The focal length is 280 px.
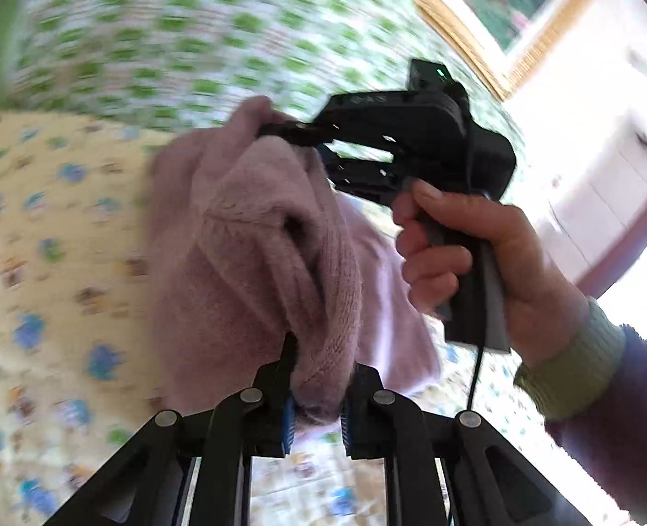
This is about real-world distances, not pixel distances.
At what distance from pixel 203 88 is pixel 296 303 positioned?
12.83 inches

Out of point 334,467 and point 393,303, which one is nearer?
point 334,467

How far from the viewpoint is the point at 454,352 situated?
40.2cm

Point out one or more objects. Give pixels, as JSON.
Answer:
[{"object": "yellow sheet", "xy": [26, 237]}]

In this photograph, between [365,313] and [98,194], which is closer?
[98,194]

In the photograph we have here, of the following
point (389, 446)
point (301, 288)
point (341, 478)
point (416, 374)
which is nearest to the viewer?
point (389, 446)

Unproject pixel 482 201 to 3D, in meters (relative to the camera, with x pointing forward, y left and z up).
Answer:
(0.130, -0.085, 0.033)

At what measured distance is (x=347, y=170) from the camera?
0.219m

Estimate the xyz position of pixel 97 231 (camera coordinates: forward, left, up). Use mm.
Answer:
(189, 198, 29)

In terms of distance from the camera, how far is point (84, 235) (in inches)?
7.04

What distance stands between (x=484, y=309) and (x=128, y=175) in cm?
32.5

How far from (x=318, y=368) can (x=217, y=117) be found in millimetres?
354

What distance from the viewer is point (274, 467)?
18.6cm

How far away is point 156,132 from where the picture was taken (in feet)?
0.908

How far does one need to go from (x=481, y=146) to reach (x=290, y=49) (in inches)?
10.55

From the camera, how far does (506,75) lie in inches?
21.90

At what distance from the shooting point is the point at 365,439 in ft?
0.210

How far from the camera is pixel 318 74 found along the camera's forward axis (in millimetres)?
312
